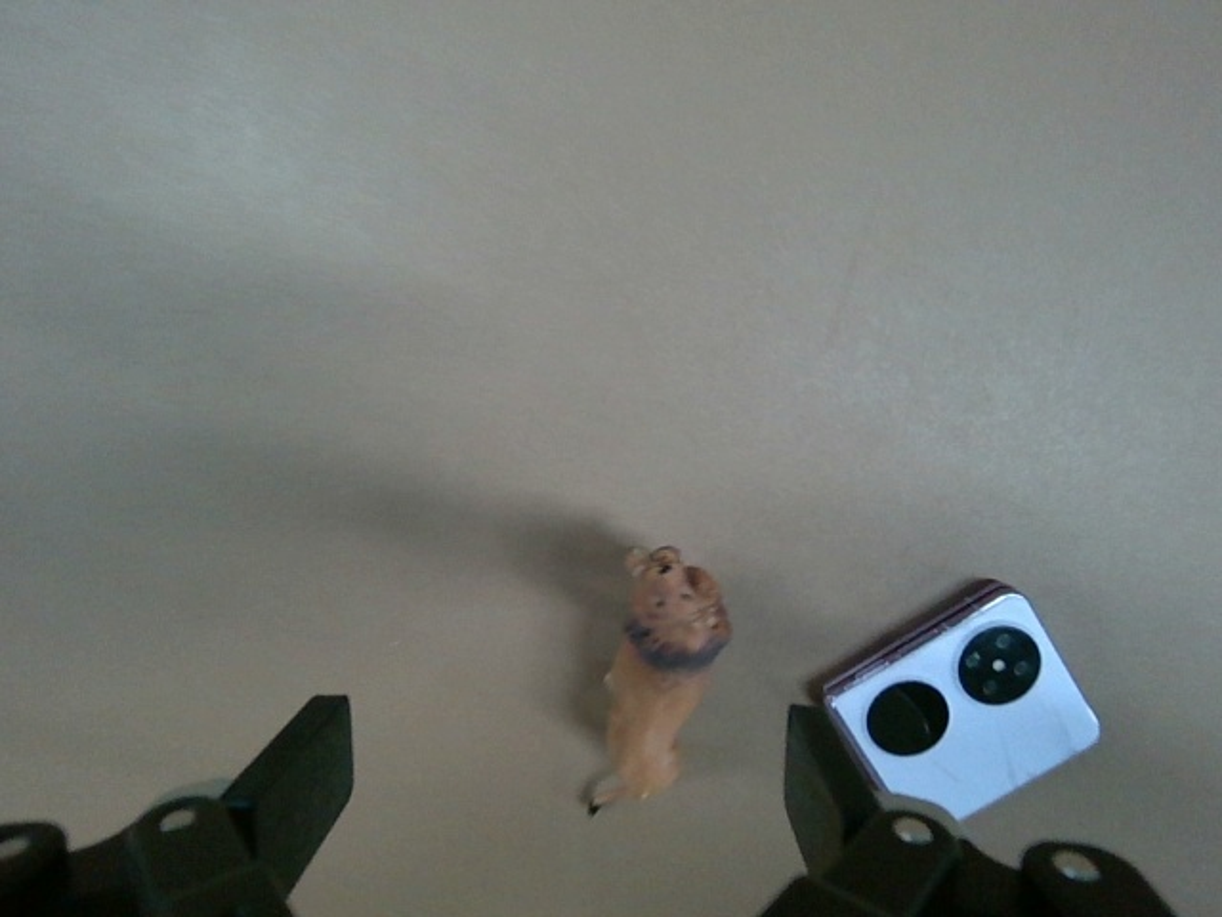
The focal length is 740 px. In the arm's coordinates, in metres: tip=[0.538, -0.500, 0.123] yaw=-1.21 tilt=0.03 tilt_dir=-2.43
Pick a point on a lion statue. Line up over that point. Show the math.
Lion statue: pixel (659, 677)
Going straight down, the gripper lands at: (587, 589)
Error right in the picture ~ 0.024 m
Error up in the picture ~ -0.015 m
Picture right, in the arm's axes = (cos(yaw), sin(yaw)) = (cos(-1.21), sin(-1.21)) = (0.353, -0.936)
Picture up, in the arm's axes = (-sin(yaw), cos(yaw)) = (0.936, 0.353)
Move = error right * picture right + error up * picture up = 0.024 * (0.353, -0.936) + (-0.015) * (0.936, 0.353) = (-0.006, -0.028) m
Goal = tip + move = (0.538, -0.500) + (-0.006, -0.028) = (0.532, -0.528) m
Length of the move = sqrt((-0.006)**2 + (-0.028)**2) = 0.029 m
Lined up to begin with (within 0.02 m)? 0.029 >= 0.02, so no
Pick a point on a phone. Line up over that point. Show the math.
Phone: pixel (965, 696)
Going straight down, the gripper lands at: (587, 589)
Error right in the picture ~ 0.144 m
Error up in the picture ~ -0.043 m
Picture right, in the arm's axes = (cos(yaw), sin(yaw)) = (cos(-1.21), sin(-1.21)) = (0.353, -0.936)
Picture up, in the arm's axes = (-sin(yaw), cos(yaw)) = (0.936, 0.353)
Move = error right * picture right + error up * picture up = 0.144 * (0.353, -0.936) + (-0.043) * (0.936, 0.353) = (0.011, -0.150) m
Goal = tip + move = (0.538, -0.500) + (0.011, -0.150) = (0.549, -0.650) m
Length of the move = sqrt(0.011**2 + (-0.150)**2) = 0.150 m
Lined up to begin with (within 0.02 m)? 0.150 >= 0.02, so no
